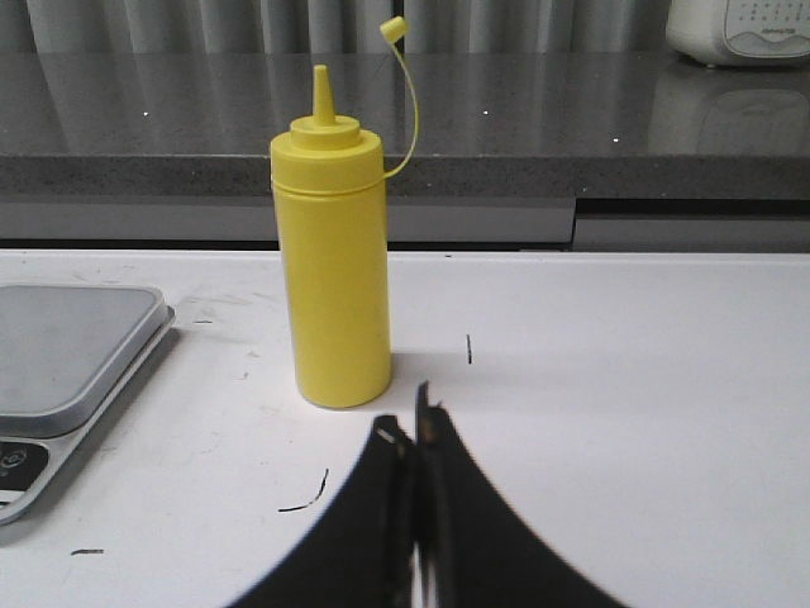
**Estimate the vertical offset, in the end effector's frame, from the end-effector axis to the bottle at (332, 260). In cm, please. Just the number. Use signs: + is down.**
3.4

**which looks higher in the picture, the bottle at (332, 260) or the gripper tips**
the bottle at (332, 260)

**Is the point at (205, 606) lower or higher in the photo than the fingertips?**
lower

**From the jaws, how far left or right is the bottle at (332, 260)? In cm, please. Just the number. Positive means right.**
-4.2

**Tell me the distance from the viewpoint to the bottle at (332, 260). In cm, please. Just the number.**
34.0

